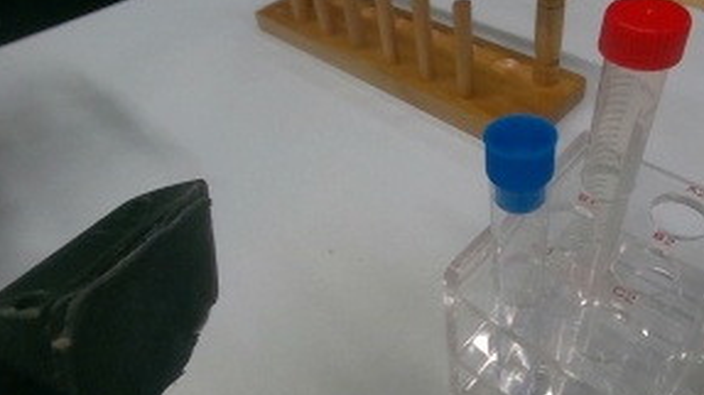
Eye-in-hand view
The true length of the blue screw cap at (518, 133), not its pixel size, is 2.2 centimeters.
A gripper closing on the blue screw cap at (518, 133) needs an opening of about 1.4 centimeters.
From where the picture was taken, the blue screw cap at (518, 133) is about 11.9 centimeters away.
